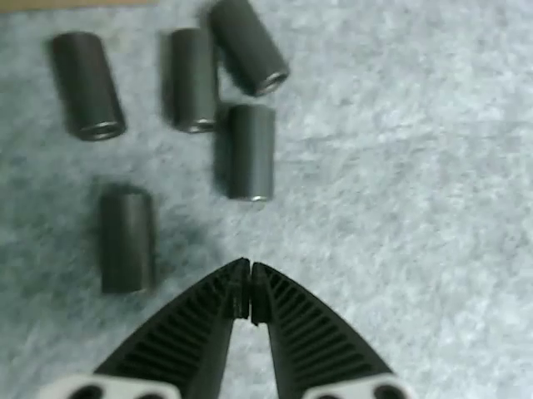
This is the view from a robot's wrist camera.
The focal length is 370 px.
How much jaw opening does the black cylindrical metal sleeve at (78, 54) require, in cm? Return JSON. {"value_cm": 1.7}
